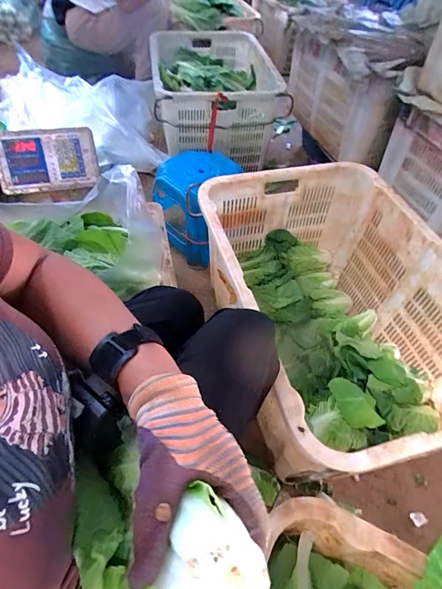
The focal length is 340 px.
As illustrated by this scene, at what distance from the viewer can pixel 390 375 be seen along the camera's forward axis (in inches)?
29.51

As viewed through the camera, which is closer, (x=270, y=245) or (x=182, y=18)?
(x=270, y=245)

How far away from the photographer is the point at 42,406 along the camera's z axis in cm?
23.4

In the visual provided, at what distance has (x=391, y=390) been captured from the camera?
722 millimetres

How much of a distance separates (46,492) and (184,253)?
0.96m

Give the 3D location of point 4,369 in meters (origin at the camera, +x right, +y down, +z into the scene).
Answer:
(-0.142, 0.050, 0.224)

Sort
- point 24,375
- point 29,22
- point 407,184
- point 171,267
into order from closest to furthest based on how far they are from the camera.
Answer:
1. point 24,375
2. point 171,267
3. point 407,184
4. point 29,22

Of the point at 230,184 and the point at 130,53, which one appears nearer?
the point at 230,184

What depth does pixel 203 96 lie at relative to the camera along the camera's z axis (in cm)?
114.6

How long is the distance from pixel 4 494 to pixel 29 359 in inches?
3.45

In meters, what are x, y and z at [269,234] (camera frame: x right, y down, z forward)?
(0.146, -0.180, 1.018)

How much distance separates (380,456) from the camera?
454mm

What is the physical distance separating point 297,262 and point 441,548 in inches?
29.64

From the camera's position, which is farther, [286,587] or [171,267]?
[171,267]

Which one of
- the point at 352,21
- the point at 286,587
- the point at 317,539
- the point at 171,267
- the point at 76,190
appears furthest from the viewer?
the point at 352,21

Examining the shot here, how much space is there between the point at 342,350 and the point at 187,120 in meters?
0.95

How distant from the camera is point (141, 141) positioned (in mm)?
1424

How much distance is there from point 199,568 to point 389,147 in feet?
4.09

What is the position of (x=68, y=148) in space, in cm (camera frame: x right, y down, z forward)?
(-38.8, -37.3, 87.0)

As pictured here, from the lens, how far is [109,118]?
1.36m

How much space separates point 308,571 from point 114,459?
32.9cm

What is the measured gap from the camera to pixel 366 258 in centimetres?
96.4

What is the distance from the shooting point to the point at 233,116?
1.21 meters
